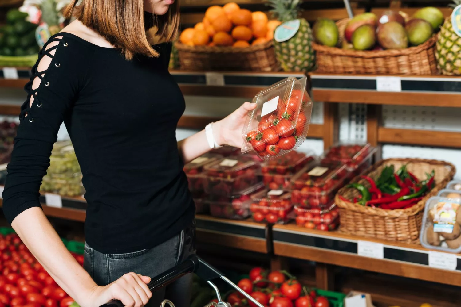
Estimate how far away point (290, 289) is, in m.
2.225
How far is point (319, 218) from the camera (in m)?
2.172
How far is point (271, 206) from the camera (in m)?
2.283
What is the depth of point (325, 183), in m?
2.256
